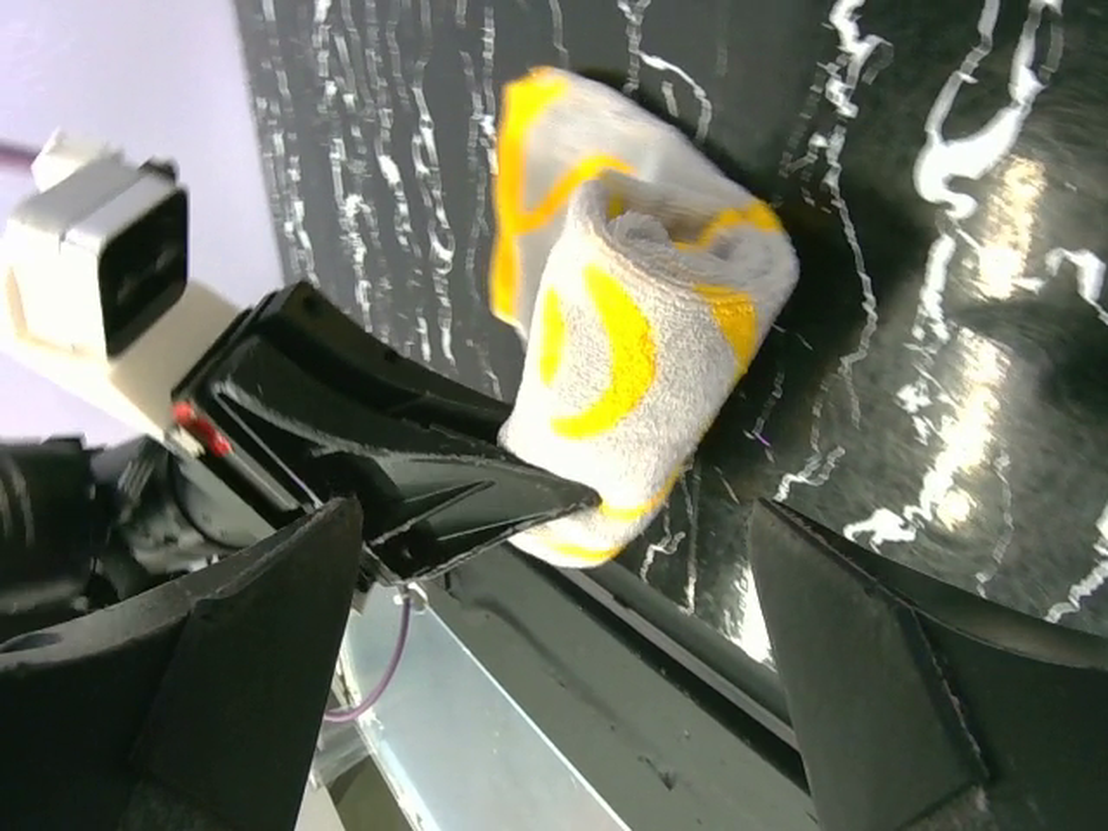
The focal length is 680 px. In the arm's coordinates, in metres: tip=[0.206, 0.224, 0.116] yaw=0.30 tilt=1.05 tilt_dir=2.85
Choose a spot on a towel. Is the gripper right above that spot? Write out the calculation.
Towel: pixel (644, 276)
Where the gripper would land: (839, 414)
Gap right in the image ≈ -0.015 m
Gap up in the image ≈ 0.046 m
Image right, in the arm's axes = (cos(yaw), sin(yaw)) = (cos(0.30), sin(0.30)) = (0.955, 0.296)
Image up, in the arm's axes = (-sin(yaw), cos(yaw)) = (-0.296, 0.955)
Move = gap right × image right + gap up × image up = -0.015 × (0.955, 0.296) + 0.046 × (-0.296, 0.955) = (-0.028, 0.039) m
New position = tip + move = (0.206, 0.224) + (-0.028, 0.039) = (0.178, 0.263) m
Length of the move = √((-0.028)² + 0.039²) = 0.048 m
Lined up (within 0.02 m)? 0.048 ≥ 0.02, so no
